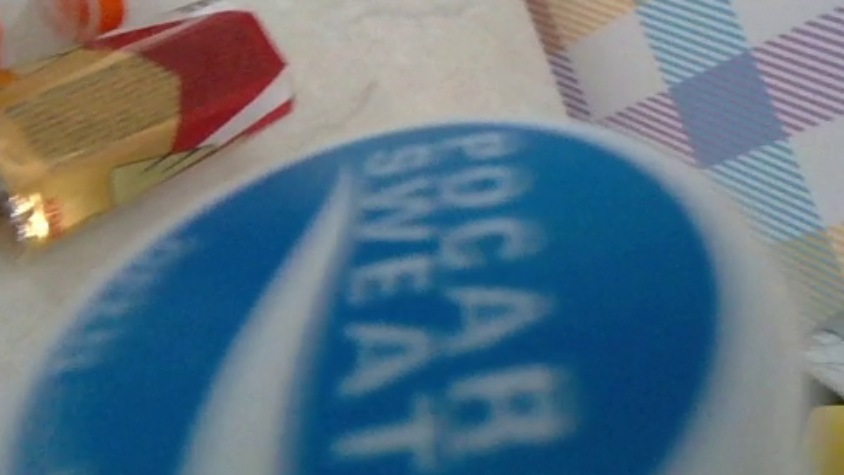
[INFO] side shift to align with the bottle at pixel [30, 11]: Left by 191 millimetres.
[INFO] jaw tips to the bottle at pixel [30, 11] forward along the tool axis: 203 millimetres.
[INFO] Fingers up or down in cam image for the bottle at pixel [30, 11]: Up.
